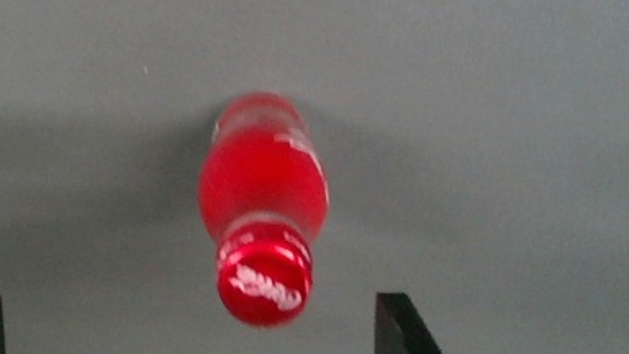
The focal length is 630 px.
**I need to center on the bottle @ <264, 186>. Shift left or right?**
right

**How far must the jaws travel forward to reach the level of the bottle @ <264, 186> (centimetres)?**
6.7

